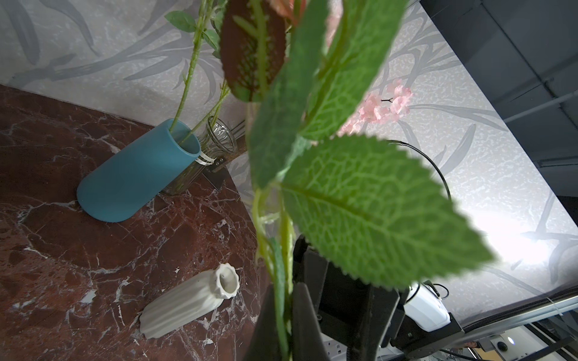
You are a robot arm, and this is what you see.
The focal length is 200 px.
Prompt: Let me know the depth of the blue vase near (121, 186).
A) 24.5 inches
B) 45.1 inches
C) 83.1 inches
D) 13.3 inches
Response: D

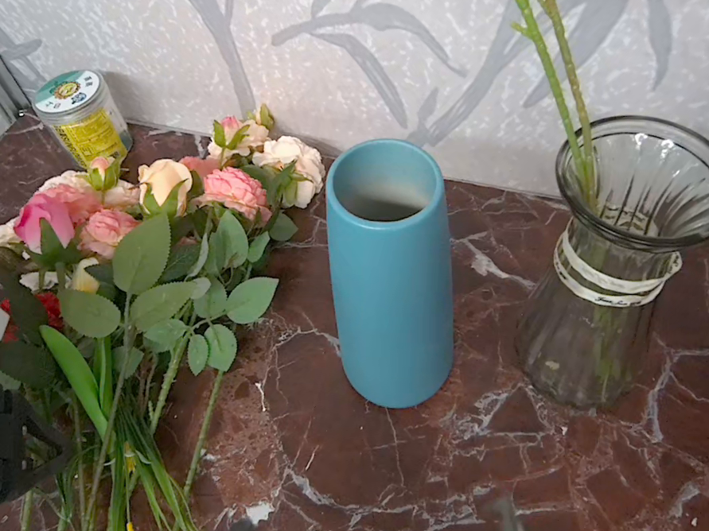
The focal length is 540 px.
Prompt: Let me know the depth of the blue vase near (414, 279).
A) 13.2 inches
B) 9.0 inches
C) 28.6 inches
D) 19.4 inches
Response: A

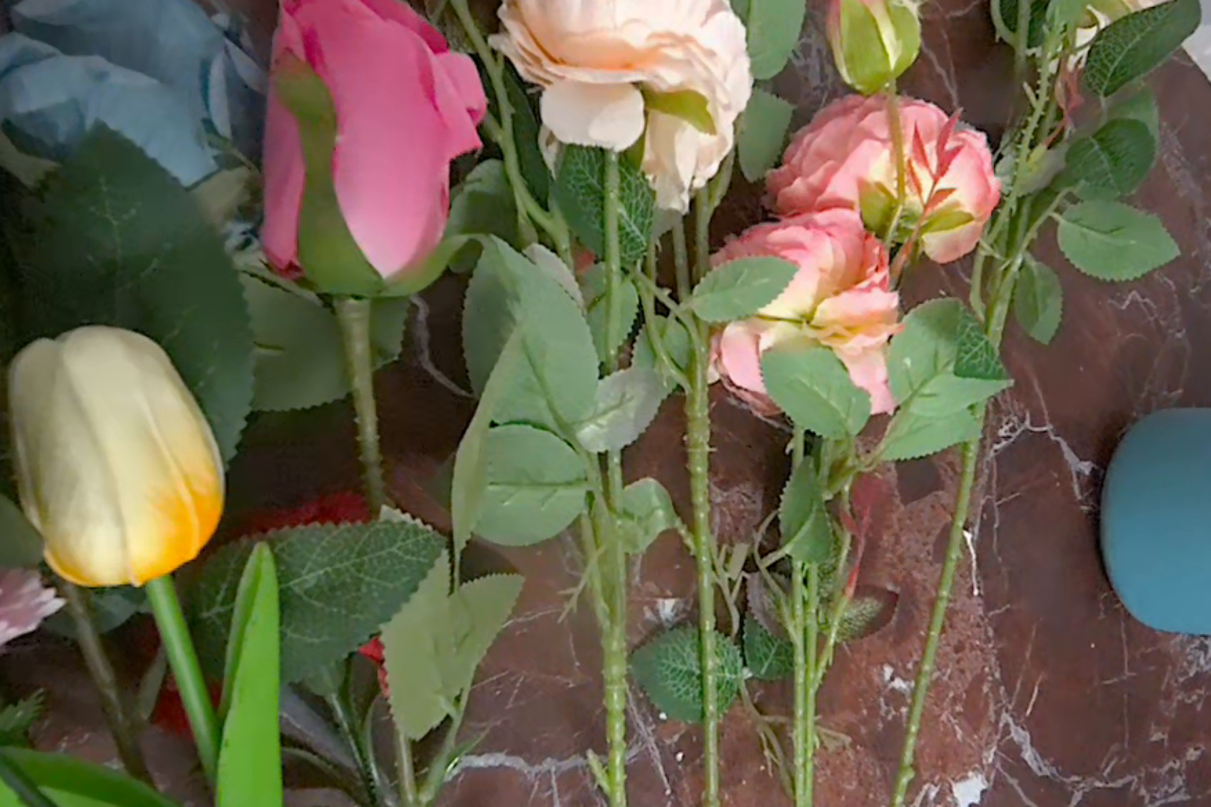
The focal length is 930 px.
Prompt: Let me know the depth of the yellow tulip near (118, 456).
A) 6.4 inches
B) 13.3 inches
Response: A

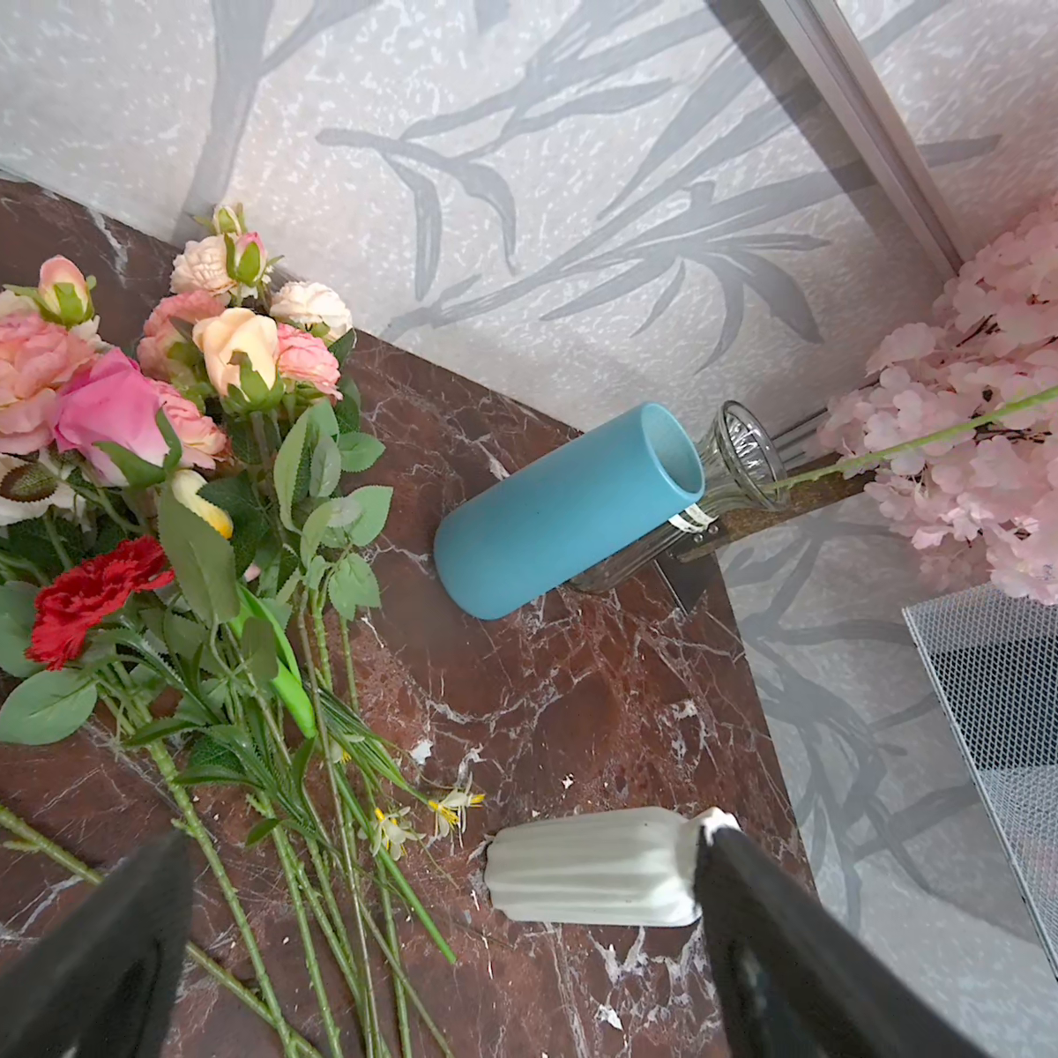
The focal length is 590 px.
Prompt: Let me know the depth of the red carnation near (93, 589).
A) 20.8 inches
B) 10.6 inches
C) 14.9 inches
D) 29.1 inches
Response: B

